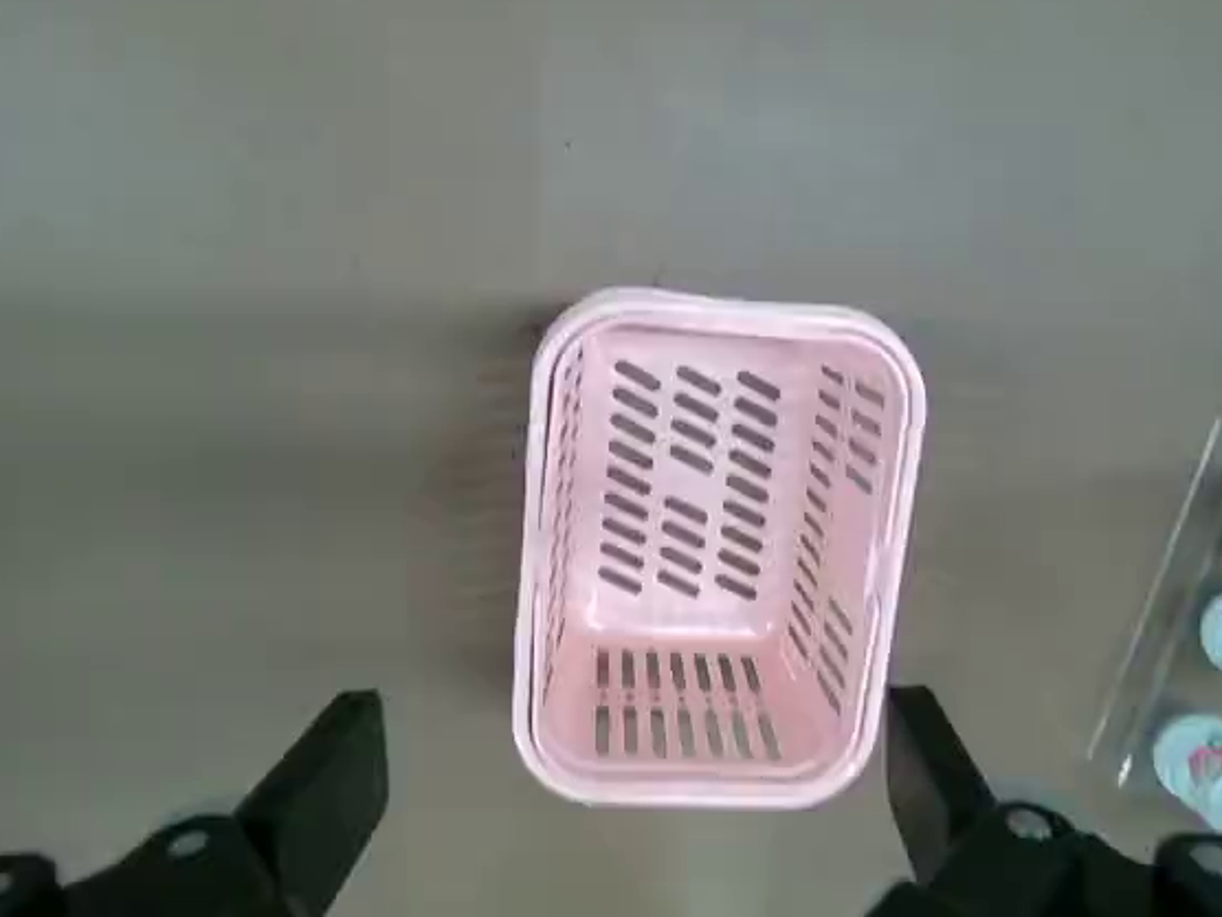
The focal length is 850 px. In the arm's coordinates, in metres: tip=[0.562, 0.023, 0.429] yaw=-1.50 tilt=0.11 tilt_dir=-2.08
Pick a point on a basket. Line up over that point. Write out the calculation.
Basket: pixel (711, 546)
Going straight down, the gripper lands at: (621, 365)
Offset right in the picture ≈ 0.059 m
Offset up in the picture ≈ -0.129 m
Picture right, in the arm's axes = (cos(yaw), sin(yaw)) = (cos(-1.50), sin(-1.50)) = (0.071, -0.997)
Picture up, in the arm's axes = (-sin(yaw), cos(yaw)) = (0.997, 0.071)
Move = offset right · picture right + offset up · picture up = 0.059 · (0.071, -0.997) + (-0.129) · (0.997, 0.071) = (-0.124, -0.068) m
New position = tip + move = (0.562, 0.023) + (-0.124, -0.068) = (0.438, -0.045) m
Length of the move = √((-0.124)² + (-0.068)²) = 0.141 m
Lined up before the move (within 0.02 m)? 0.141 ≥ 0.02, so no
